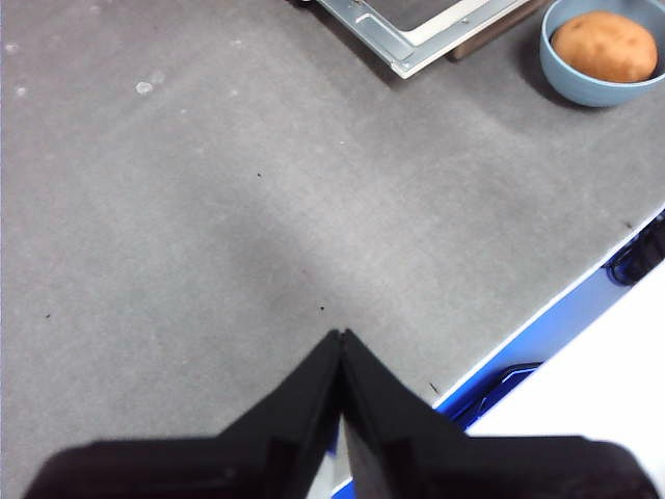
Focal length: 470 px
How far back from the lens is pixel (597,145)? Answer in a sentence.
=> The z-distance from the camera to pixel (597,145) is 0.438 m.
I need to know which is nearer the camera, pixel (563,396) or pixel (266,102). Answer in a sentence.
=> Depth-wise, of pixel (563,396) and pixel (266,102), the nearer is pixel (563,396).
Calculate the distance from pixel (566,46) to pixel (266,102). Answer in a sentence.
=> The 3D distance between pixel (566,46) and pixel (266,102) comes to 0.289 m.
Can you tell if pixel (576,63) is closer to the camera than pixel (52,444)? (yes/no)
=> No.
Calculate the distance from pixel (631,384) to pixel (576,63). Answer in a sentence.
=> In the real scene, pixel (631,384) and pixel (576,63) are separated by 0.281 m, point to point.
